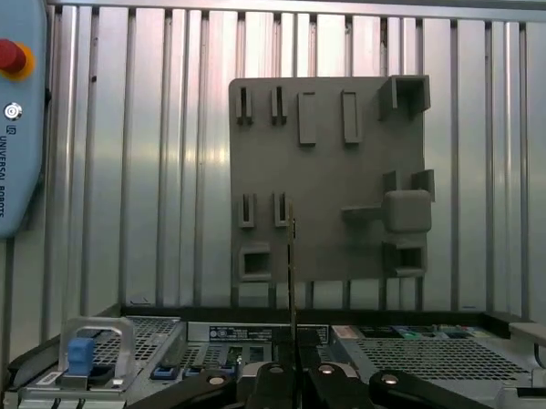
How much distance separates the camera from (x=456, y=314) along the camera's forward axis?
1.216ft

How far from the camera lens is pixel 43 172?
1.234ft

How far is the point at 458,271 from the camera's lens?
1.280 ft

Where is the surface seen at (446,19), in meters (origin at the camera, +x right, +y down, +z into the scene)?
(0.196, -0.209, 0.407)

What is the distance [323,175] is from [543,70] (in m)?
0.281

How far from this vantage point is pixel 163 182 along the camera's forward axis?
385 millimetres

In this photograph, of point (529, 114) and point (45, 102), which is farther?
point (529, 114)

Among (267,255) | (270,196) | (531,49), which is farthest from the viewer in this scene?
(531,49)

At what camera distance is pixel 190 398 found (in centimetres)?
9.5

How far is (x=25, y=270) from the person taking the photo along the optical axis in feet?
1.221

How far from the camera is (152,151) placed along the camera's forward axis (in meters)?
0.384

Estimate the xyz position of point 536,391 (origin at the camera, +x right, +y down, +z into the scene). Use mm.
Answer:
(172, 122, 234)

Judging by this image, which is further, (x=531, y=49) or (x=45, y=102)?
(x=531, y=49)

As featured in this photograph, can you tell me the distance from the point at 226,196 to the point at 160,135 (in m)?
0.097

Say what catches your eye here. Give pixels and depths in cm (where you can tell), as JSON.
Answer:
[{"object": "red button", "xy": [6, 56], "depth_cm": 33.1}, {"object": "ram", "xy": [292, 257]}, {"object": "slatted table", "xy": [145, 165], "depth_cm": 38.3}]

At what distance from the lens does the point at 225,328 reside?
361 mm

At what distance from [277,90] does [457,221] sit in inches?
9.44

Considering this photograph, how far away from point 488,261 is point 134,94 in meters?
0.425
